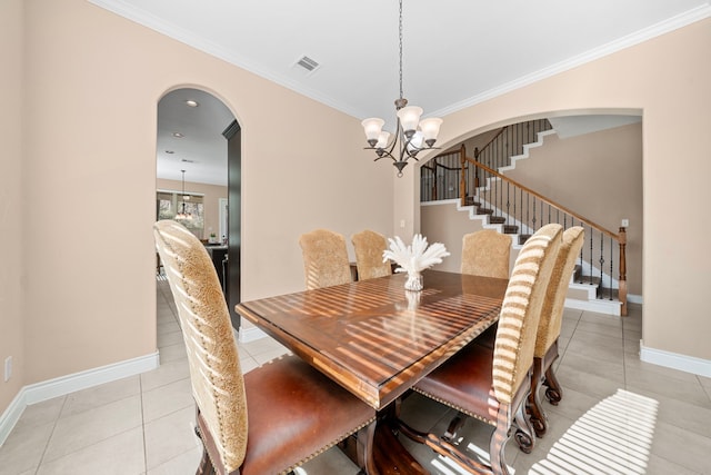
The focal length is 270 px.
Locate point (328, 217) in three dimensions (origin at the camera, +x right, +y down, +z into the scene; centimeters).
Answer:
(-36, -27, 354)

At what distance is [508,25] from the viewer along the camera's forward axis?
2.27m

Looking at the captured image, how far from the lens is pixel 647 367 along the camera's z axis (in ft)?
7.42

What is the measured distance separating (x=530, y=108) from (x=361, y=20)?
212 cm

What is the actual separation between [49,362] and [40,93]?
1.83m

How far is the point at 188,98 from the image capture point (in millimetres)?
3322

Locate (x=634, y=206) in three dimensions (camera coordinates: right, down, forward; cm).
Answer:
(459, -51, 439)

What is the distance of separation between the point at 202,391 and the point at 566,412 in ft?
6.88

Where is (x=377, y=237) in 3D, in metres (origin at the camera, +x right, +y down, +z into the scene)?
(0.23, 0.00, 2.78)

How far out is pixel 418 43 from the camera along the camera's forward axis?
2484 millimetres

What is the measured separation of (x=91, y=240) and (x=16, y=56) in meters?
1.21

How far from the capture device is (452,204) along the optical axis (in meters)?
5.55

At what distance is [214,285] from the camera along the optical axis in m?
0.66

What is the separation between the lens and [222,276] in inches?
150

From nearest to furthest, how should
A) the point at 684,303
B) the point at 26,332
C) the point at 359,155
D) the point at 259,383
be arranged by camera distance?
the point at 259,383
the point at 26,332
the point at 684,303
the point at 359,155

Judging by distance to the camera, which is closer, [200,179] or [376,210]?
[376,210]

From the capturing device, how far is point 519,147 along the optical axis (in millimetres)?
6180

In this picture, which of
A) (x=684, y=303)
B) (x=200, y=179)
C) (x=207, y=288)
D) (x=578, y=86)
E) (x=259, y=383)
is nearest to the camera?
(x=207, y=288)

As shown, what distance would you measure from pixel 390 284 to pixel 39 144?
2.62 m

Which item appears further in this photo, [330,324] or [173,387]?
[173,387]

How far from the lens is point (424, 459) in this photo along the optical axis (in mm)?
1328

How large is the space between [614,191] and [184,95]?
672cm

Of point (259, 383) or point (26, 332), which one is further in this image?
point (26, 332)
